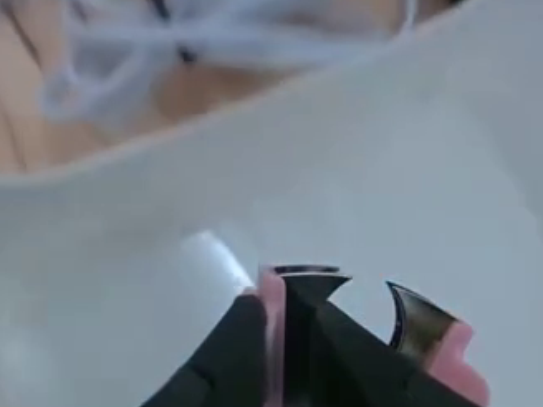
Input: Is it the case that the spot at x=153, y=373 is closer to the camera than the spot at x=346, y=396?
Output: no
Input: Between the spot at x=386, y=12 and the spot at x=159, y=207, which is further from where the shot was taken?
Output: the spot at x=386, y=12
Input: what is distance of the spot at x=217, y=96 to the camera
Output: 6.8 inches
